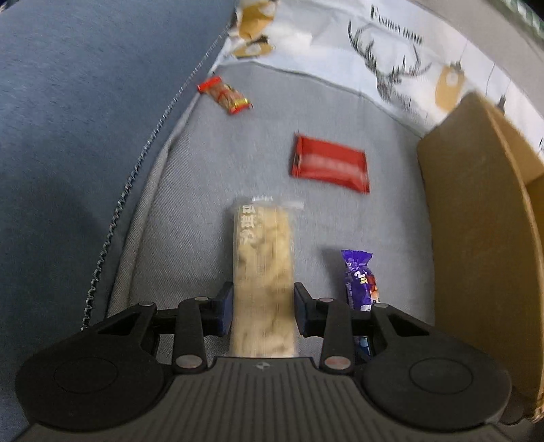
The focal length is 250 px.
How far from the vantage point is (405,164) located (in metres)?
0.278

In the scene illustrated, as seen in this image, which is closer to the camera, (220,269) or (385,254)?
(220,269)

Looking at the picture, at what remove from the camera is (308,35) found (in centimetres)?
34.7

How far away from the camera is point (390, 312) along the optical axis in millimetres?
84

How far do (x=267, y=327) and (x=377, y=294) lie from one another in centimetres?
9.2

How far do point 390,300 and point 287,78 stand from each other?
0.928 feet

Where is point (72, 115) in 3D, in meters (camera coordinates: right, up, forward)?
(-0.085, 0.050, 0.079)

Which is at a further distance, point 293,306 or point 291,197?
point 291,197

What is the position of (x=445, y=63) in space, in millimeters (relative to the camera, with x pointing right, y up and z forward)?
(363, 331, 325)

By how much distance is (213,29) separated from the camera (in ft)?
0.732

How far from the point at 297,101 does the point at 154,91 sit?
0.176 m

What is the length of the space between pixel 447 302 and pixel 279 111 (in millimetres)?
274

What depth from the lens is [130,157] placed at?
0.490 ft

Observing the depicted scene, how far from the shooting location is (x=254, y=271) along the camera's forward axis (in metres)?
0.146

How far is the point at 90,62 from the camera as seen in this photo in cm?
8.0

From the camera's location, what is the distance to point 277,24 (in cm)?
33.0

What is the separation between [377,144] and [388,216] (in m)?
0.097

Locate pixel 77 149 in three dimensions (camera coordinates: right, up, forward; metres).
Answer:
(-0.086, 0.036, 0.089)

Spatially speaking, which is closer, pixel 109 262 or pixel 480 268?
pixel 109 262

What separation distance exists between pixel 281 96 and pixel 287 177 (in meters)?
0.115

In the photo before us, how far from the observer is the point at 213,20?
20.6 centimetres

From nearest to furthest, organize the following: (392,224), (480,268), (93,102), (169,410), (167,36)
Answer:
(169,410) → (93,102) → (167,36) → (480,268) → (392,224)

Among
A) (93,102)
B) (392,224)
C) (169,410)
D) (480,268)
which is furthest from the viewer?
(392,224)
